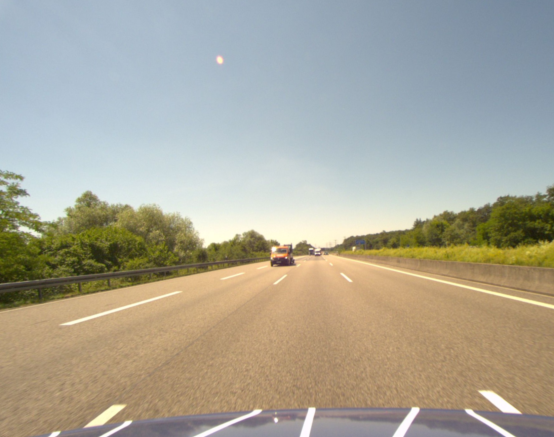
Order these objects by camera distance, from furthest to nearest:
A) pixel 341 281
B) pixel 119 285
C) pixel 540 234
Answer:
pixel 540 234
pixel 119 285
pixel 341 281

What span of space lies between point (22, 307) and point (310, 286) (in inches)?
422

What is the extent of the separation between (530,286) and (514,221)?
1873 inches

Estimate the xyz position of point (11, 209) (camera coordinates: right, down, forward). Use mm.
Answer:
(-10511, -225, 13775)

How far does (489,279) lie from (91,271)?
21449 millimetres

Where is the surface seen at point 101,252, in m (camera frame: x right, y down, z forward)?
(-11.60, 2.45, 21.94)

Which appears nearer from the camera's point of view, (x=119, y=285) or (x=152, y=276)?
(x=119, y=285)

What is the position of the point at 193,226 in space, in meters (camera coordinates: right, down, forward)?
(-12.01, 1.41, 47.26)

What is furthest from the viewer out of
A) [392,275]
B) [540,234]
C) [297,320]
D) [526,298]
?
[540,234]

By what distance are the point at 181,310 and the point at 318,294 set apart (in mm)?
4855

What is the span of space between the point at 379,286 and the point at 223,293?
22.3 feet

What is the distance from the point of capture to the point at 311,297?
34.6 feet

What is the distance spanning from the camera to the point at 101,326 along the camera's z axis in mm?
7822

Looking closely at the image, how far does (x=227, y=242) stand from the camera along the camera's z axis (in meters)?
58.9

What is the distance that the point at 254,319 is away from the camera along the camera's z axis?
7578mm

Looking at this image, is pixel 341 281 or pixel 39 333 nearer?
pixel 39 333

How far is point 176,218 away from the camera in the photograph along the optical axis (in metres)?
45.6

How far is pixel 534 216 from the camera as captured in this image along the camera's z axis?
153ft

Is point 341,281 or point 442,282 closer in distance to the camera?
point 442,282

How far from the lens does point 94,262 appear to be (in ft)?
66.7

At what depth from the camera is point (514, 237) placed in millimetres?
44623

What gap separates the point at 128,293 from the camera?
1463 centimetres

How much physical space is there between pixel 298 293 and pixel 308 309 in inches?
126
